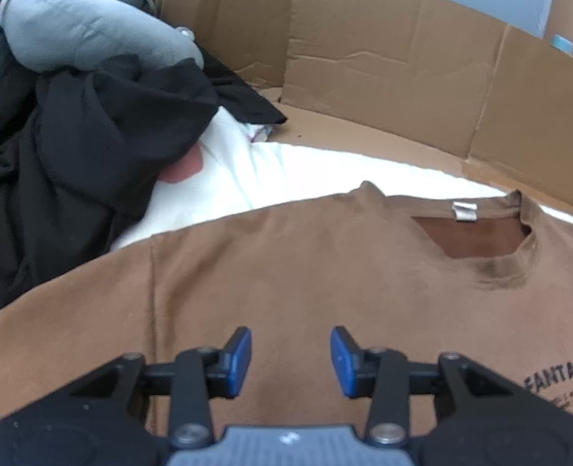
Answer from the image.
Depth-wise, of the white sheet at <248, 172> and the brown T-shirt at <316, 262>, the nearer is the brown T-shirt.
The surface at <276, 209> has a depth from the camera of 26.6 cm.
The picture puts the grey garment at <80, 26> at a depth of 21.6 cm.
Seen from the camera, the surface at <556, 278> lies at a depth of 24.9 cm.
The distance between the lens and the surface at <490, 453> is 4.5 cm.
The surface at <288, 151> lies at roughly 34.3 cm from the camera.
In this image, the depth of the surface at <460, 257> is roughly 25.7 cm.
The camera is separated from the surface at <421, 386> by 8.6 cm.
